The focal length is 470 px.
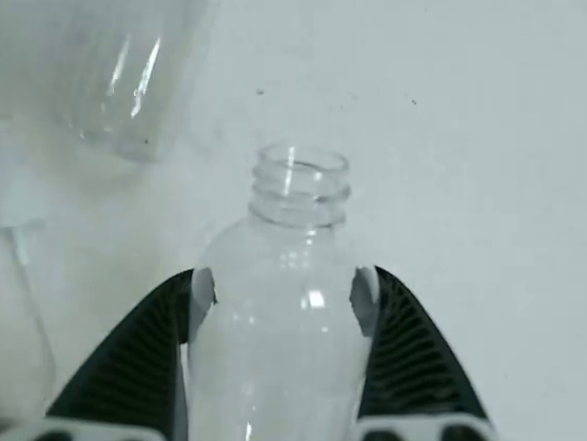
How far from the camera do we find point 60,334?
21.5cm

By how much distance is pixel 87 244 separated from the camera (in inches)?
8.20

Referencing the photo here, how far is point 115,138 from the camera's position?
0.200 m

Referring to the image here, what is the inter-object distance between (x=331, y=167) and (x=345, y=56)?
4.8cm

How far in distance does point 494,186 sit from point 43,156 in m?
0.205

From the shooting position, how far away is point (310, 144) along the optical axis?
21.4cm

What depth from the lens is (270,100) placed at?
0.208m

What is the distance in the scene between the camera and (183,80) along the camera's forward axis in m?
0.200

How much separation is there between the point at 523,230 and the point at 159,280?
180mm

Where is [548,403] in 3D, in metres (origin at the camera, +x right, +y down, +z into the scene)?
(0.143, 0.103, 0.267)

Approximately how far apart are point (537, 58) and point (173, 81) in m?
0.162

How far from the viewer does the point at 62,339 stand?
0.215 meters

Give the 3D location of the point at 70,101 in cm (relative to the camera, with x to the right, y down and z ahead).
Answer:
(-9.0, -4.8, 19.3)

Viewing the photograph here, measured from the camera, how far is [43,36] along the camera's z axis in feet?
0.607

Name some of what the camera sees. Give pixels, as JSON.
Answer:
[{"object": "clear bottle", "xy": [289, 243]}]

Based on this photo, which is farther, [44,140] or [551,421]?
[551,421]
